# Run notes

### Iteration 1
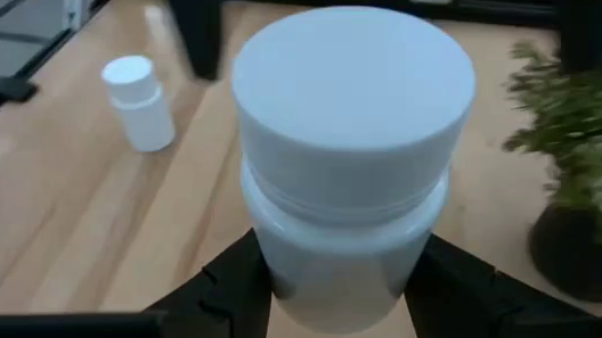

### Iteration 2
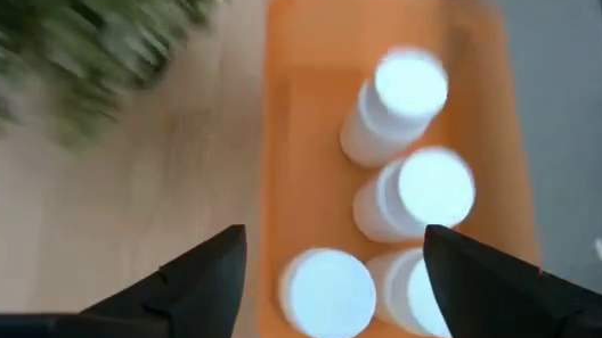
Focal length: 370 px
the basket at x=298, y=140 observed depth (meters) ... 0.240
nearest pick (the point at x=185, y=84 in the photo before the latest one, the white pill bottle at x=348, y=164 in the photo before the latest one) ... white pill bottle at x=348, y=164 in the photo before the latest one
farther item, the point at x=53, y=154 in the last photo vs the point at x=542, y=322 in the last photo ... point at x=53, y=154 in the last photo
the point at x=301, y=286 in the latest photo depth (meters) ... 0.147
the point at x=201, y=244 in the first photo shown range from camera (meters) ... 0.259
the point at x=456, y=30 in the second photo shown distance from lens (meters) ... 0.238
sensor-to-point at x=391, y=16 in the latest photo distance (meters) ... 0.234
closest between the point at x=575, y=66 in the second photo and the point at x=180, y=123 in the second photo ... point at x=180, y=123 in the second photo
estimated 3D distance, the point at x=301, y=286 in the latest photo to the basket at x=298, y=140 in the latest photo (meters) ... 0.113
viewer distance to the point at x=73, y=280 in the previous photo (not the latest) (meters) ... 0.239
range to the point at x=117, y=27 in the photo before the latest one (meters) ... 0.448
